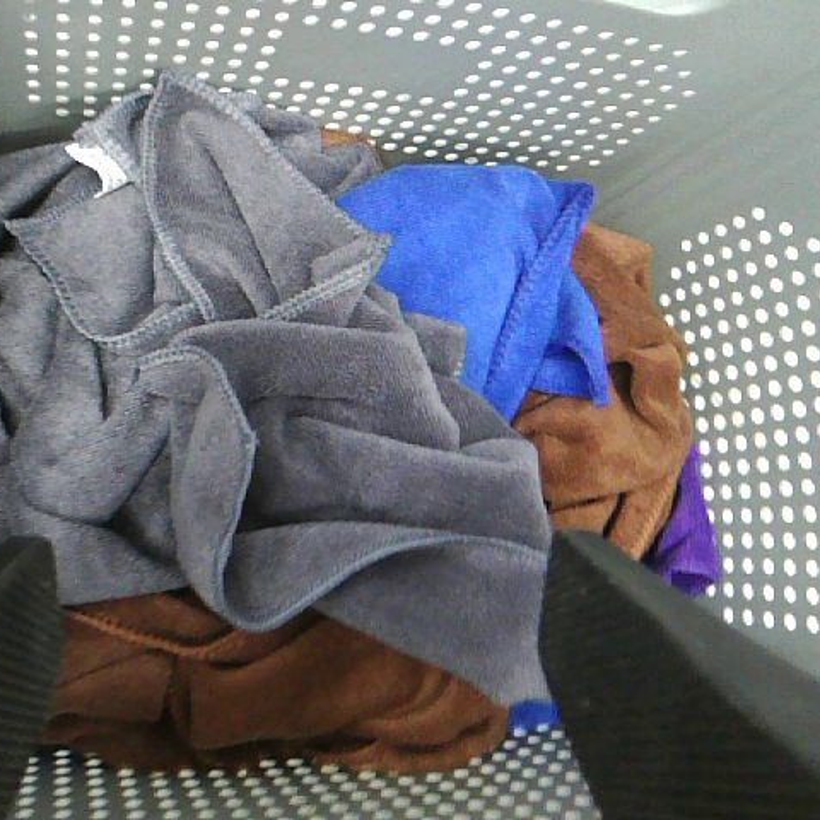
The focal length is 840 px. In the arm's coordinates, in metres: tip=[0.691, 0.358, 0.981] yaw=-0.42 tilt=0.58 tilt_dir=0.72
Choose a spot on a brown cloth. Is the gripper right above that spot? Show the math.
Brown cloth: pixel (610, 427)
Spot straight below the gripper: (150, 540)
Error right in the picture ~ 0.180 m
Error up in the picture ~ 0.045 m
Picture right, in the arm's axes = (cos(yaw), sin(yaw)) = (cos(-0.42), sin(-0.42)) = (0.913, -0.408)
Picture up, in the arm's axes = (-sin(yaw), cos(yaw)) = (0.408, 0.913)
Move = error right * picture right + error up * picture up = 0.180 * (0.913, -0.408) + 0.045 * (0.408, 0.913) = (0.183, -0.032) m
New position = tip + move = (0.691, 0.358) + (0.183, -0.032) = (0.874, 0.326) m
Distance to move = sqrt(0.183**2 + (-0.032)**2) = 0.186 m
Lined up (within 0.02 m)? 0.186 >= 0.02, so no
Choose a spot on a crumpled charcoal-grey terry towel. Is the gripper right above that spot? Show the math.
Crumpled charcoal-grey terry towel: pixel (269, 395)
Spot straight below the gripper: (150, 540)
Error right in the picture ~ 0.040 m
Error up in the picture ~ 0.052 m
Picture right, in the arm's axes = (cos(yaw), sin(yaw)) = (cos(-0.42), sin(-0.42)) = (0.913, -0.408)
Picture up, in the arm's axes = (-sin(yaw), cos(yaw)) = (0.408, 0.913)
Move = error right * picture right + error up * picture up = 0.040 * (0.913, -0.408) + 0.052 * (0.408, 0.913) = (0.058, 0.031) m
New position = tip + move = (0.691, 0.358) + (0.058, 0.031) = (0.749, 0.389) m
Distance to move = sqrt(0.058**2 + 0.031**2) = 0.066 m
Lined up (within 0.02 m)? 0.066 >= 0.02, so no
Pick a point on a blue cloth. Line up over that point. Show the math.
Blue cloth: pixel (474, 258)
Spot straight below the gripper: (150, 540)
Error right in the picture ~ 0.126 m
Error up in the picture ~ 0.112 m
Picture right, in the arm's axes = (cos(yaw), sin(yaw)) = (cos(-0.42), sin(-0.42)) = (0.913, -0.408)
Picture up, in the arm's axes = (-sin(yaw), cos(yaw)) = (0.408, 0.913)
Move = error right * picture right + error up * picture up = 0.126 * (0.913, -0.408) + 0.112 * (0.408, 0.913) = (0.161, 0.051) m
New position = tip + move = (0.691, 0.358) + (0.161, 0.051) = (0.852, 0.409) m
Distance to move = sqrt(0.161**2 + 0.051**2) = 0.169 m
Lined up to begin with (within 0.02 m)? 0.169 >= 0.02, so no
